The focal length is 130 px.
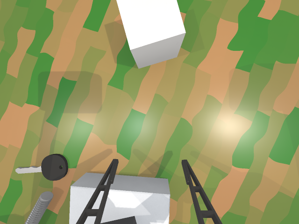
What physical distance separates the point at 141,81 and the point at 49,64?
0.342ft

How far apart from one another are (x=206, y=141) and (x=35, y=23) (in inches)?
8.87

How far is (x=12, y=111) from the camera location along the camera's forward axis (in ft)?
0.473

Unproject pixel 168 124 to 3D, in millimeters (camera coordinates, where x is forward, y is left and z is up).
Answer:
(133, -20, -13)

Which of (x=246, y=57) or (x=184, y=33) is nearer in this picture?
(x=184, y=33)

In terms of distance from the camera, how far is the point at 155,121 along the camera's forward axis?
0.134m

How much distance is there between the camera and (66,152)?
0.461 ft

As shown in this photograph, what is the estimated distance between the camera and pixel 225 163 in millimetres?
130

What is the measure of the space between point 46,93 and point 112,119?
8.0cm

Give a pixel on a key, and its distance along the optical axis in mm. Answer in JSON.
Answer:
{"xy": [49, 167], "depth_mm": 138}

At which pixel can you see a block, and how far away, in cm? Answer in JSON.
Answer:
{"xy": [152, 29], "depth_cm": 9.2}

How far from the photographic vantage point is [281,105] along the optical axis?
126 mm

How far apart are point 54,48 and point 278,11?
0.234 meters

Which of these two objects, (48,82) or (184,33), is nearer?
(184,33)

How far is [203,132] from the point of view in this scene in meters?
0.131

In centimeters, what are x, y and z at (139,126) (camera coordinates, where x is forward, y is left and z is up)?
(13.5, 1.1, -1.5)

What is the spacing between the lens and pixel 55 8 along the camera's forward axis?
0.140m

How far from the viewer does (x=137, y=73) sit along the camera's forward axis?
0.135 metres

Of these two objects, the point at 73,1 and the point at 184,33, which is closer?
the point at 184,33
